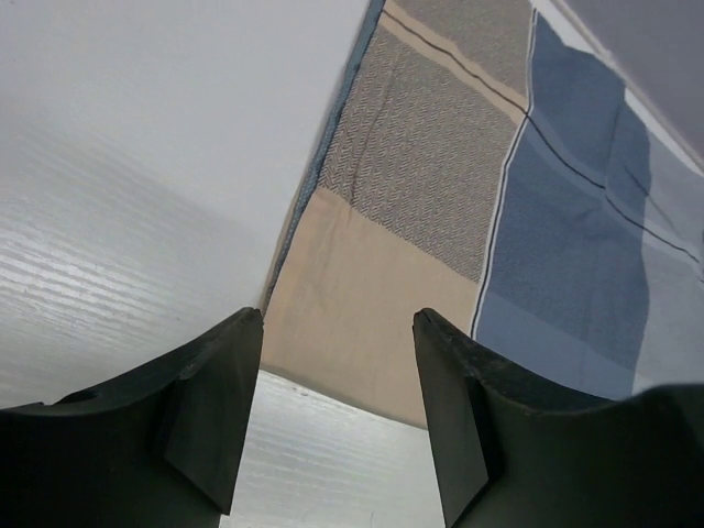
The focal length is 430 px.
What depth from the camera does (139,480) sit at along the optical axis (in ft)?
0.219

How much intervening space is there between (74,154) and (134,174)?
0.026m

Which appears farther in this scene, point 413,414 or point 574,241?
point 574,241

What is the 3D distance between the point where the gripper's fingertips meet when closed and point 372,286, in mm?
115

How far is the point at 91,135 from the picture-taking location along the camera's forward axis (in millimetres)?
199

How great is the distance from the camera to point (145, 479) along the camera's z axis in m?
0.068

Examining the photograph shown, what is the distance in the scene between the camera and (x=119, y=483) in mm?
63

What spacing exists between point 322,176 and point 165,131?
0.088 meters

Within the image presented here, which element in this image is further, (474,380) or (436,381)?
(436,381)

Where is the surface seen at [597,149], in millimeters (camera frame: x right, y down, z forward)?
(240, -120, 421)

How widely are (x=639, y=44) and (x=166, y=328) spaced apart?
1.904 feet

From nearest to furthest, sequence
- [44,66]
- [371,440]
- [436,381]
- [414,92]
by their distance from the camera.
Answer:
[436,381], [44,66], [371,440], [414,92]

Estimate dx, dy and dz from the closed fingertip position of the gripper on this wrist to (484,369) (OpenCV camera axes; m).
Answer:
(0.033, 0.005, -0.059)

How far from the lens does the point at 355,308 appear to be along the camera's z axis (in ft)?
0.835

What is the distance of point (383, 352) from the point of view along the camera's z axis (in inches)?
10.22

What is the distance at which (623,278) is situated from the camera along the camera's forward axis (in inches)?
16.04

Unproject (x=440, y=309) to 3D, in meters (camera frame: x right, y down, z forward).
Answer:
(0.057, 0.026, 0.287)

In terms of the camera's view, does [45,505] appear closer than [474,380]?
Yes

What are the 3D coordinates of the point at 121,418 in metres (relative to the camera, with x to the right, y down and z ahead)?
(-0.034, 0.021, 0.061)

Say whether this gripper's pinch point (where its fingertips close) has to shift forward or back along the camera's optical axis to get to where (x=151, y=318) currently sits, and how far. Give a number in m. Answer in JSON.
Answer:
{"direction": "forward", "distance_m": 0.050}

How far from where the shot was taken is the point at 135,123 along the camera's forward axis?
210 mm

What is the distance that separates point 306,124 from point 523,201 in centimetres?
19.1

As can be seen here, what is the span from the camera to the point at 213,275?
0.217 metres

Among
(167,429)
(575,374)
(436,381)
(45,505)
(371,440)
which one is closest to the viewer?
(45,505)

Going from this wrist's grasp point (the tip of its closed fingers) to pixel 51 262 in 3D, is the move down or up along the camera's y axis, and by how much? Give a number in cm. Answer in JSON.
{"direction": "up", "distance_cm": 2.0}

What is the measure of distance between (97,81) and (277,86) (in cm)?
9.5

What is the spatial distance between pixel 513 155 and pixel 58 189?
312 millimetres
